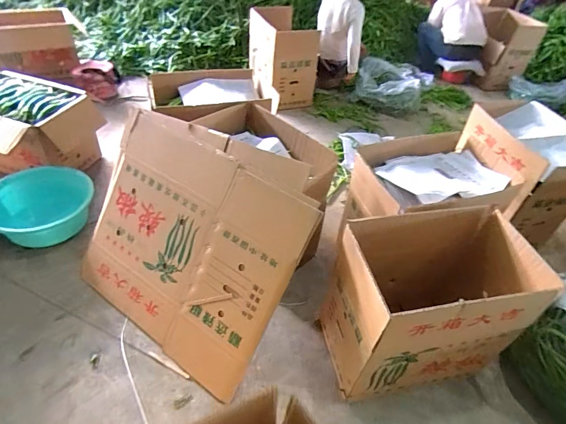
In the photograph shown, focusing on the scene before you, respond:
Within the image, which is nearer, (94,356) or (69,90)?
(94,356)

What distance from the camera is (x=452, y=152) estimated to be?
64.25 inches

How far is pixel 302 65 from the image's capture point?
267.6 centimetres

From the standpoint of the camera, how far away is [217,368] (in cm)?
122.4

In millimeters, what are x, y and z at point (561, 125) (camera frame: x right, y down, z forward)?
(1398, -433, 1855)

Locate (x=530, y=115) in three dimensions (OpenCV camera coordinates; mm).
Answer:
(1284, -500, 1915)

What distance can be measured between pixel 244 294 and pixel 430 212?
2.147 feet

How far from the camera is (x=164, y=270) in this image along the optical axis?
1.341 meters

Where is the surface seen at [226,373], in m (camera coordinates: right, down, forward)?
(-0.184, 0.527, 1.204)

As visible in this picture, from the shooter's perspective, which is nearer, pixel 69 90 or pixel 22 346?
pixel 22 346

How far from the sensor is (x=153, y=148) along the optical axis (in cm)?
141.2

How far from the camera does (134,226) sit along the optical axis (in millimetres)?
1430

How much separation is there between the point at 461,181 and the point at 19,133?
199.3 cm

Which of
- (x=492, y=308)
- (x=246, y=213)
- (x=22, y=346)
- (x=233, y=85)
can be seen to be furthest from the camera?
(x=233, y=85)

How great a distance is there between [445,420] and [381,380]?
32.6 centimetres

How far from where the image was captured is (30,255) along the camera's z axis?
170.4cm

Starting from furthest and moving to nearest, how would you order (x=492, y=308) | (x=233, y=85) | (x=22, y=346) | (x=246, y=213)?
(x=233, y=85)
(x=22, y=346)
(x=246, y=213)
(x=492, y=308)

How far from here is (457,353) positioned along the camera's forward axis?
114.4 cm

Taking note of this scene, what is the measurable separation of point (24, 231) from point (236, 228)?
0.985 metres

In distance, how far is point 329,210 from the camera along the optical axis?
202.2 cm

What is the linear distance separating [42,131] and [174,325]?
3.850 feet

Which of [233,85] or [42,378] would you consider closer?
[42,378]

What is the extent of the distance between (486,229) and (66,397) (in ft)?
4.972
